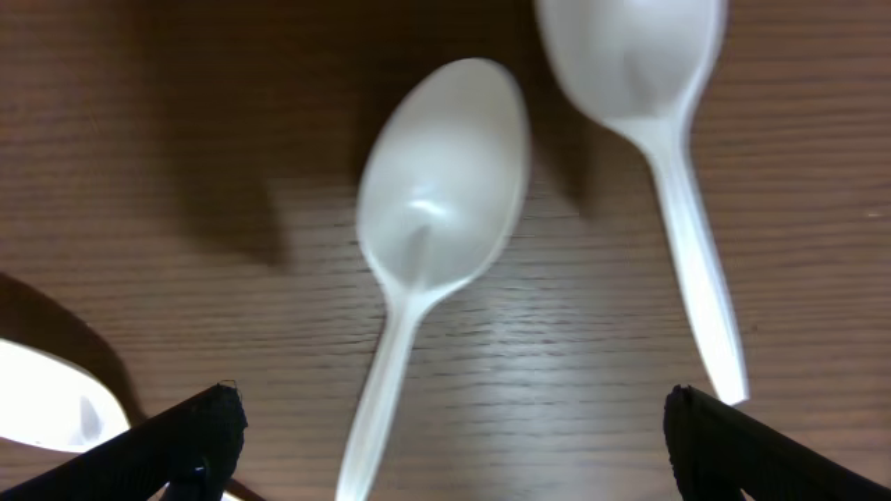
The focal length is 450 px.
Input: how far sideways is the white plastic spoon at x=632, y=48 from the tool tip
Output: right 1.7 in
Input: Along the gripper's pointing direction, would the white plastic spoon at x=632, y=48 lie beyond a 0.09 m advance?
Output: no
